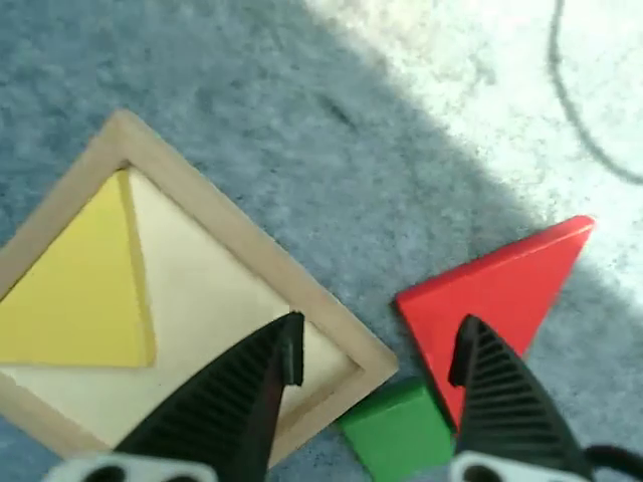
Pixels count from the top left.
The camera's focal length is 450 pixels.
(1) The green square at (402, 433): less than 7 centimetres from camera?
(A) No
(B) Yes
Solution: A
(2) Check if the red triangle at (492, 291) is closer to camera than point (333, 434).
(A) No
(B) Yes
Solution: B
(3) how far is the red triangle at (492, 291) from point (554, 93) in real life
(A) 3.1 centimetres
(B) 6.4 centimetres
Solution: B
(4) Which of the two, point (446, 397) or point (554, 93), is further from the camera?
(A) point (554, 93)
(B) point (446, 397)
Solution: B
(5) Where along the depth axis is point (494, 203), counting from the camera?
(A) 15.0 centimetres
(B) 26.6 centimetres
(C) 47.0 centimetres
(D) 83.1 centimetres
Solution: A
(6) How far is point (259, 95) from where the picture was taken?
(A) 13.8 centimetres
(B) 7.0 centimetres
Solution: A
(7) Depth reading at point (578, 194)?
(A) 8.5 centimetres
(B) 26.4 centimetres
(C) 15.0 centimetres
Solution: C
